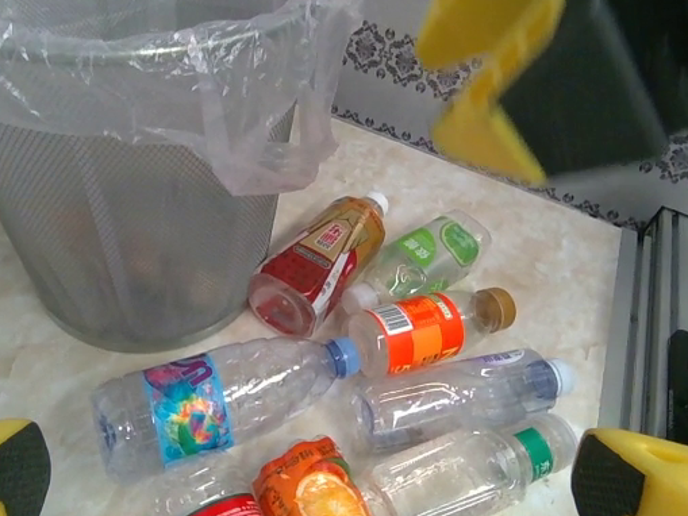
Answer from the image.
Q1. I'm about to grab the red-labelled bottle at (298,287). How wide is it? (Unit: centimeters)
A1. 6.0 centimeters

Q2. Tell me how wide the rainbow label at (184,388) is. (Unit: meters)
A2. 0.045 meters

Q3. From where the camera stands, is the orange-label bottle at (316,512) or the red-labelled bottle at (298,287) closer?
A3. the orange-label bottle

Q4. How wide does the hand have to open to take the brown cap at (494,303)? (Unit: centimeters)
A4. 3.6 centimeters

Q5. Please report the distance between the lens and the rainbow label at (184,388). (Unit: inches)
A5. 13.8 inches

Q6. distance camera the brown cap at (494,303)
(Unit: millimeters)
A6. 477 millimeters

